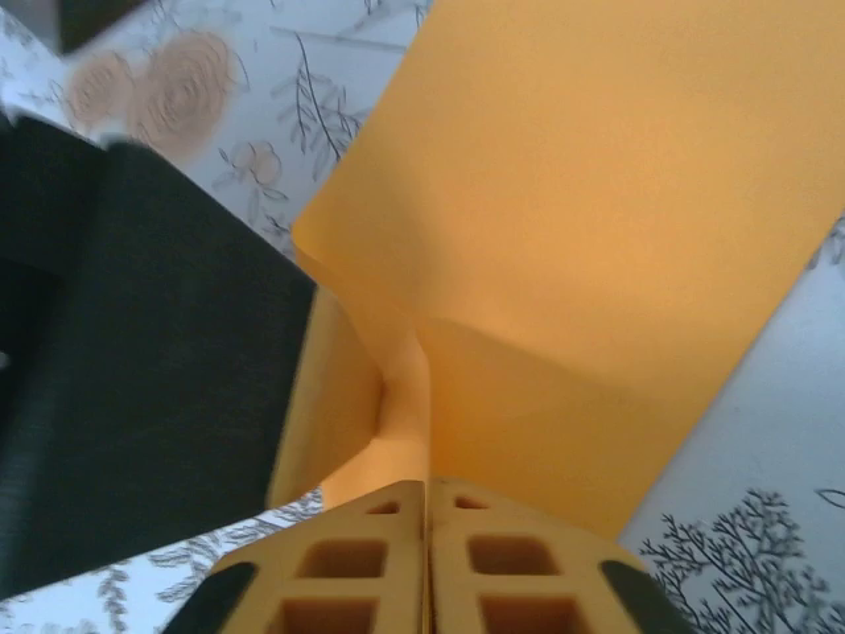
What lateral and vertical jog brings the TCP onto the line toward the orange sheet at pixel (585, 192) in centimetres?
Slide 3 centimeters to the right and 5 centimeters up.
how far is the orange sheet in front of gripper along the direction its pointing
I need it in centimetres.
4 centimeters forward.
